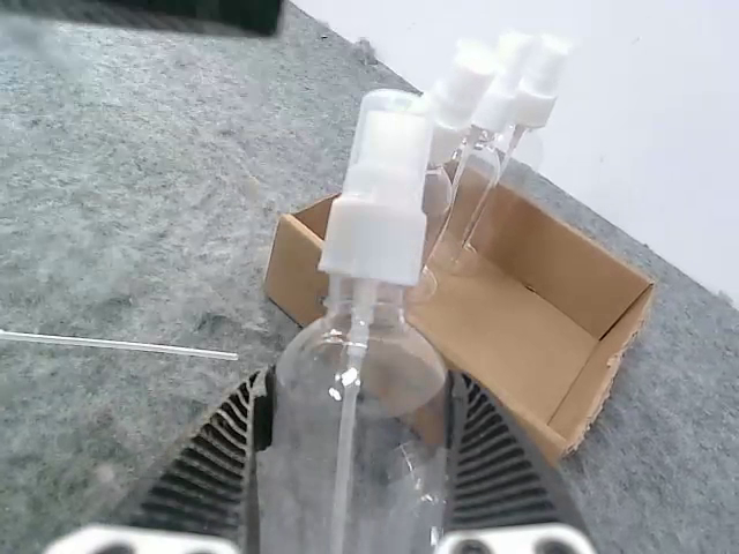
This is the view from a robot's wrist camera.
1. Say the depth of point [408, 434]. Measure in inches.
That's 4.5 inches.
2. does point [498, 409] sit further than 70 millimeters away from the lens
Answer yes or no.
yes
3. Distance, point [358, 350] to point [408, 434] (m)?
Roughly 0.022 meters.
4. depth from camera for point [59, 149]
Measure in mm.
It's about 300 millimeters away.
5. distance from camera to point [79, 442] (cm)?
Roughly 19.4 centimeters.
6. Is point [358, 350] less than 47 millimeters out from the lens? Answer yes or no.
no
